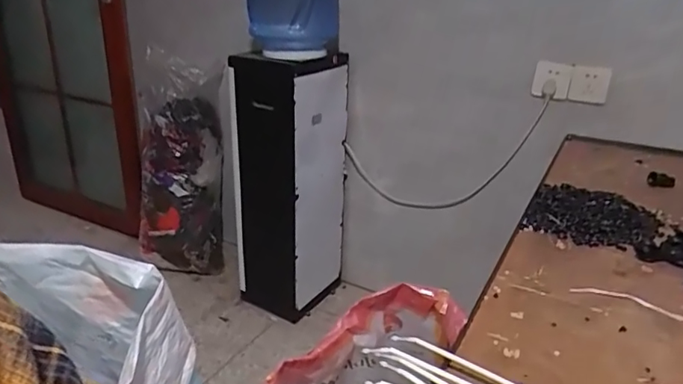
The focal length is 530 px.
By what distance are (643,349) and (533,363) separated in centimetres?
14.0

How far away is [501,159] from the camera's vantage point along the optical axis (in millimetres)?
1538

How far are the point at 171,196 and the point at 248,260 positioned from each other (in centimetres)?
34.1

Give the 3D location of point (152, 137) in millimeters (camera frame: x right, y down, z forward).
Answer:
(-604, -173, 1682)

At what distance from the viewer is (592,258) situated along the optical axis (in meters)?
0.797

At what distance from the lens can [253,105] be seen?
1.336 m

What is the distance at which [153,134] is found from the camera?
168.7cm

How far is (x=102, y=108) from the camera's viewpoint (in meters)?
1.782

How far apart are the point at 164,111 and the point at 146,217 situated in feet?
1.200

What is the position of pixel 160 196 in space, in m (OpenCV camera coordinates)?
(-0.588, 0.013, 1.702)

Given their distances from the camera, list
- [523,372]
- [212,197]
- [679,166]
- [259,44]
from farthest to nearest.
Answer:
[212,197], [259,44], [679,166], [523,372]

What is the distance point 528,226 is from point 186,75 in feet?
3.821

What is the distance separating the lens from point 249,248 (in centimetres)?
159.0

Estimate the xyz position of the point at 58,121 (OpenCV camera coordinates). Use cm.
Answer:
(-103.7, -25.9, 192.4)

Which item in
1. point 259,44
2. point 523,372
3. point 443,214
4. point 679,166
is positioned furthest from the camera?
point 443,214

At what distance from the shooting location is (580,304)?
68.3 cm

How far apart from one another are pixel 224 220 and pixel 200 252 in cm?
17.5

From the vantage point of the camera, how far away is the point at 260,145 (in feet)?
4.555

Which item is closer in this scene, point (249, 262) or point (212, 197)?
point (249, 262)

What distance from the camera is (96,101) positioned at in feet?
5.837

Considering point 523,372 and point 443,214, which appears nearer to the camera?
point 523,372

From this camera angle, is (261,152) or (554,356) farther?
(261,152)

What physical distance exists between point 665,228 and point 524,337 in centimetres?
44.5
